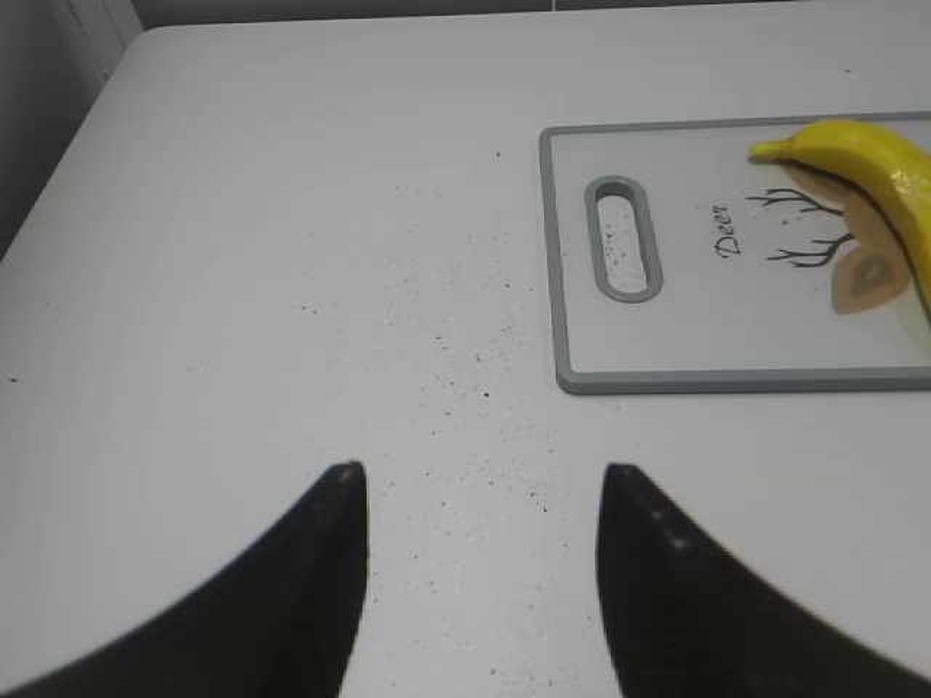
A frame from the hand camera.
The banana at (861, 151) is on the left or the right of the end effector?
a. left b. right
b. right
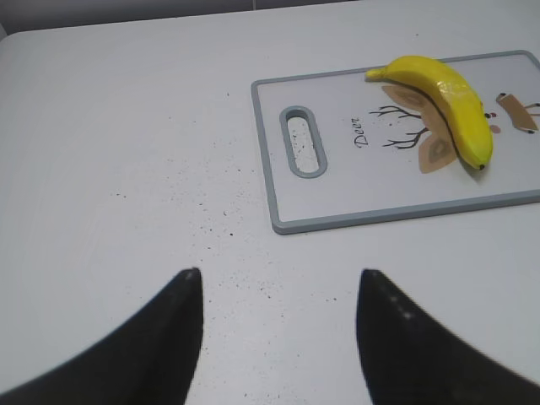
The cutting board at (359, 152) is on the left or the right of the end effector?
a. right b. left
a. right
